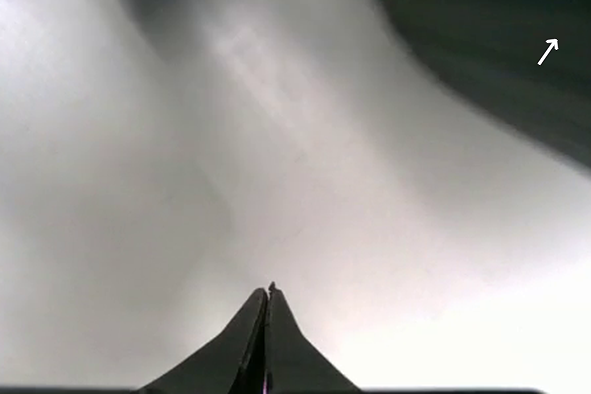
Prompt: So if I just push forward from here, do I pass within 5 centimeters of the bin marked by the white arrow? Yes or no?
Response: no

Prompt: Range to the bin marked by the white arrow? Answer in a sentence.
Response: Its depth is about 8.9 centimeters.

